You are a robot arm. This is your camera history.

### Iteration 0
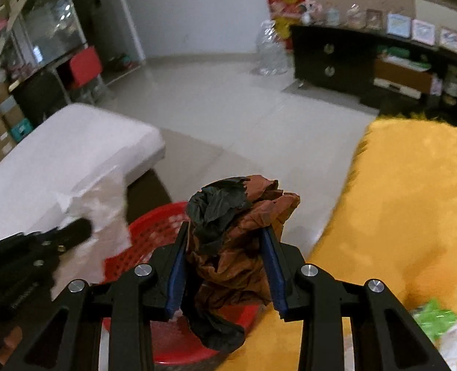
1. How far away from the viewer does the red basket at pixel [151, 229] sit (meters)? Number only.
0.30

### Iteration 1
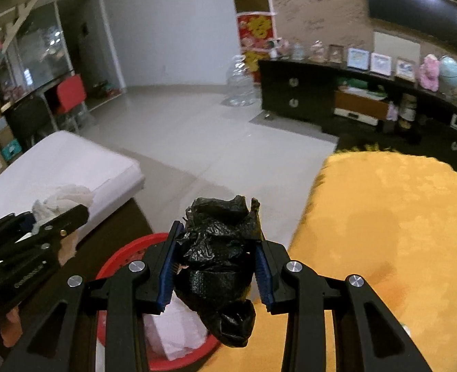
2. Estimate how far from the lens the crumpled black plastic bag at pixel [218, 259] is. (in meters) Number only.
0.09
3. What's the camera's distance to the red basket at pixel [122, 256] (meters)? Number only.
0.28
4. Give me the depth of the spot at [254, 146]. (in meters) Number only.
1.18
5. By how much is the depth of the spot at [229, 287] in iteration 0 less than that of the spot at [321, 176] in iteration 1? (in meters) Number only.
0.28
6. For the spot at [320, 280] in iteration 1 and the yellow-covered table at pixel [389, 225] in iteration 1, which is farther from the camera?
yellow-covered table at pixel [389, 225] in iteration 1
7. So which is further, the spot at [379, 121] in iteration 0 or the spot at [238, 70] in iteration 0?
spot at [238, 70] in iteration 0
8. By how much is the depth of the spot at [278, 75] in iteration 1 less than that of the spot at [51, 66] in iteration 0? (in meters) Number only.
0.39
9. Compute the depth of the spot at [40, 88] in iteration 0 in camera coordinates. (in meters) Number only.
1.36
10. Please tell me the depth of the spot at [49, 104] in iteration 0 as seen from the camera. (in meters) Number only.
1.50
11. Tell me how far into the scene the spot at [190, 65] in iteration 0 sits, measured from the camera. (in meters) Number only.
2.21
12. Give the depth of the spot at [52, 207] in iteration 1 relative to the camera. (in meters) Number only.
0.14
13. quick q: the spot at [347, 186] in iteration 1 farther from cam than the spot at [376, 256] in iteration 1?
yes
